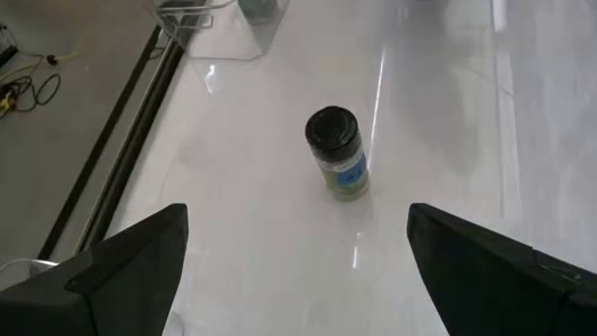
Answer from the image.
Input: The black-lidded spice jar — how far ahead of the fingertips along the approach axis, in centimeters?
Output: Roughly 18.8 centimeters.
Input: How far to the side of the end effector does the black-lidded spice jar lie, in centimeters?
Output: 4.8 centimeters to the right.
